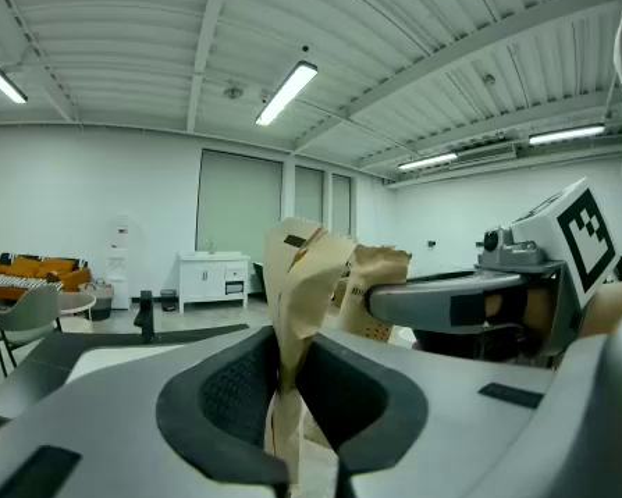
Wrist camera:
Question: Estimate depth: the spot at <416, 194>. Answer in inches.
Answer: 226.7 inches

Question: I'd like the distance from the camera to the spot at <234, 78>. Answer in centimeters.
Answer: 191.1 centimeters

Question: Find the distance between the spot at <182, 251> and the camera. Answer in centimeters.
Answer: 327.5 centimeters

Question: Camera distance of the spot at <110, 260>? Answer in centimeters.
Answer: 230.2 centimeters

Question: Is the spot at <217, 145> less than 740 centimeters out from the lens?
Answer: yes

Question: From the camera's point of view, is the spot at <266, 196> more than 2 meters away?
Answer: yes

